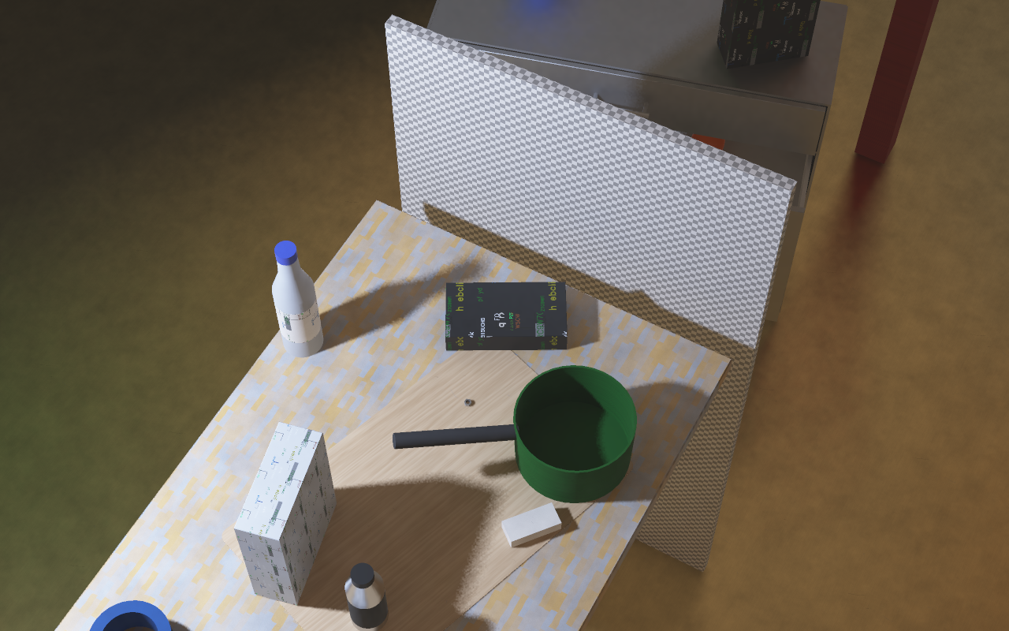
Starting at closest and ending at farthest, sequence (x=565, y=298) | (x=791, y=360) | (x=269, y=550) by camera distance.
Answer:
(x=269, y=550) < (x=565, y=298) < (x=791, y=360)

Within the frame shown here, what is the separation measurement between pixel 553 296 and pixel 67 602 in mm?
1311

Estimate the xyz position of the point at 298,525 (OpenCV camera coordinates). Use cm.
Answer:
(-26.5, 27.0, 210.1)

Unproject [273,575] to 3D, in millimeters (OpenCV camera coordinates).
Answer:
(-301, 338, 2129)

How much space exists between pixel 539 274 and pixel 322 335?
0.343 metres

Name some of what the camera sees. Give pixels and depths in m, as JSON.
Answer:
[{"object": "box", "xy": [286, 513], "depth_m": 2.048}]

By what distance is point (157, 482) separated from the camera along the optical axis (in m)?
3.302

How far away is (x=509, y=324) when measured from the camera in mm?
2398

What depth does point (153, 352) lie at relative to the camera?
3.473 metres

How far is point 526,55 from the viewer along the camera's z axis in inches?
119.48

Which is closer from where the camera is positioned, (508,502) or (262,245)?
(508,502)

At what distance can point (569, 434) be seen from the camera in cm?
233.4

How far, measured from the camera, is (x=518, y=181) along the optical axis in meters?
2.487

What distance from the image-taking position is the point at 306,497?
2.106 m

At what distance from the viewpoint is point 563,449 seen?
232.1cm

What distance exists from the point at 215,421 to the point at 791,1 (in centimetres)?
127.8

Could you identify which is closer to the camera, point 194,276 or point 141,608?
point 141,608

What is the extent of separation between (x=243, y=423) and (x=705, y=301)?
71.4 centimetres
